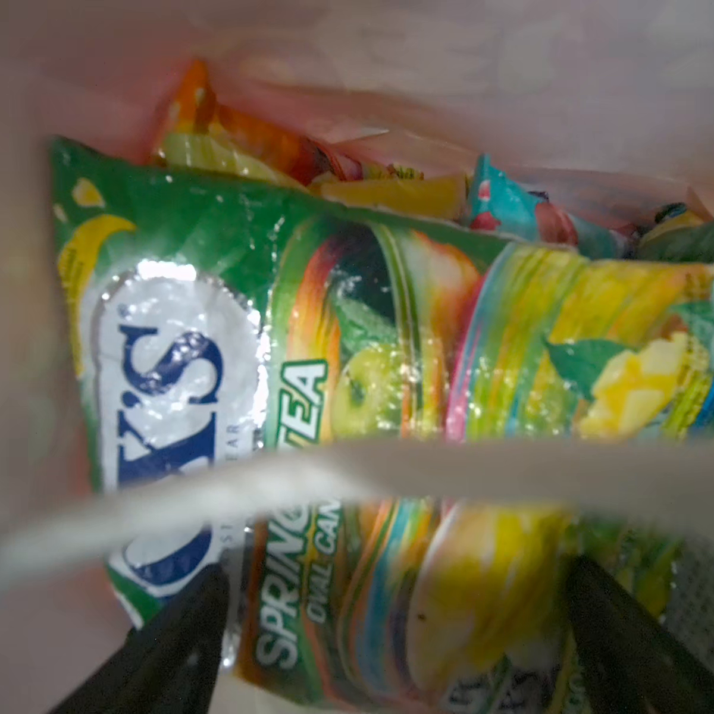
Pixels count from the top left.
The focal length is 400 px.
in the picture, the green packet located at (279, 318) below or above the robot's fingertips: above
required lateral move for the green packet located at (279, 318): left
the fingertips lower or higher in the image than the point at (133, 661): higher
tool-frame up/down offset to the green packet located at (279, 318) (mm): 56 up
